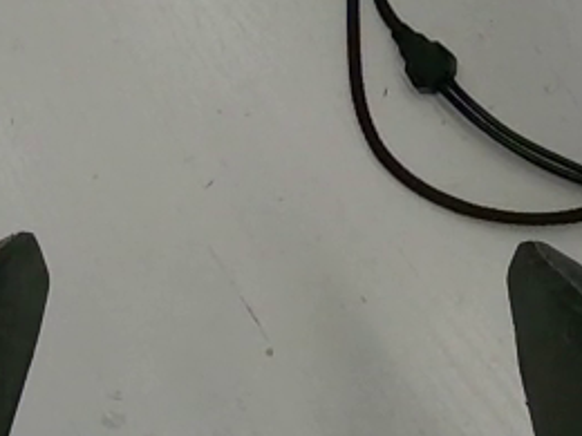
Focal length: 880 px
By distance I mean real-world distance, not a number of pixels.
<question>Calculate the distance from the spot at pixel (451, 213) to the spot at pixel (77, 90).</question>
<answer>14.5 cm</answer>
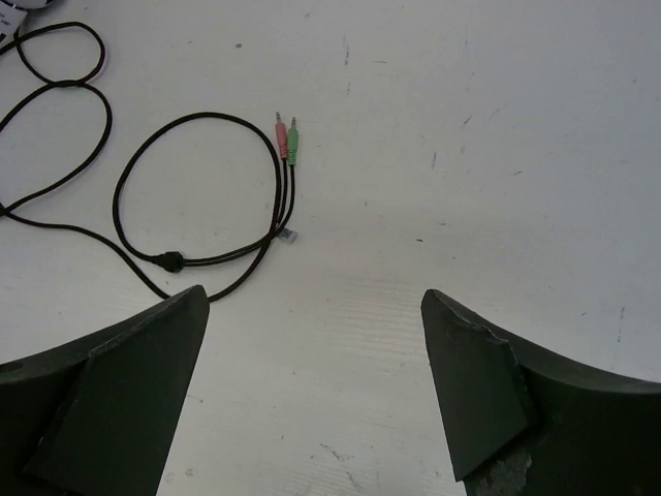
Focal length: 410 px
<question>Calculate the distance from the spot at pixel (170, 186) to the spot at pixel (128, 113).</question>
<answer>10.3 cm</answer>
